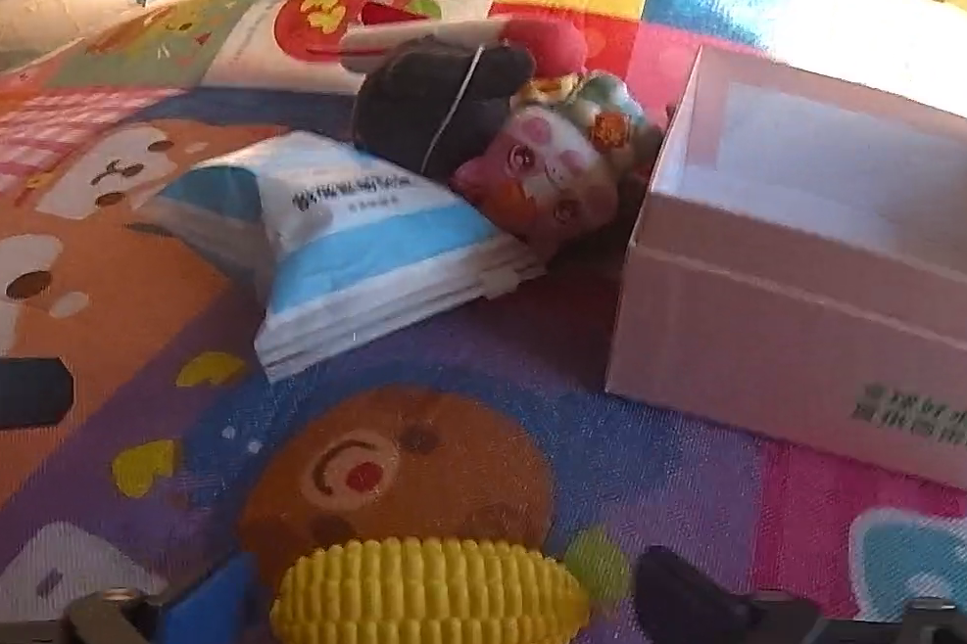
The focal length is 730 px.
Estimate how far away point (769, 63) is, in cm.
30.0
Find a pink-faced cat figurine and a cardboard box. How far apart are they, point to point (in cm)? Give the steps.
Pink-faced cat figurine: pixel (538, 183), depth ~ 23.0 cm
Cardboard box: pixel (853, 271), depth ~ 16.5 cm
Offset across the image ~ 8.3 cm
Depth offset = 23.0 - 16.5 = 6.5 cm
Straight-line distance = sqrt(offset across the image**2 + depth offset**2) = sqrt(8.3**2 + 6.5**2) = 10.5 cm
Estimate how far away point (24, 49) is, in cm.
116.0
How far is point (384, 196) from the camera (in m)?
0.228
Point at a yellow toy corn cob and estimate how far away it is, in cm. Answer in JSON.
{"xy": [369, 617], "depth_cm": 11.6}
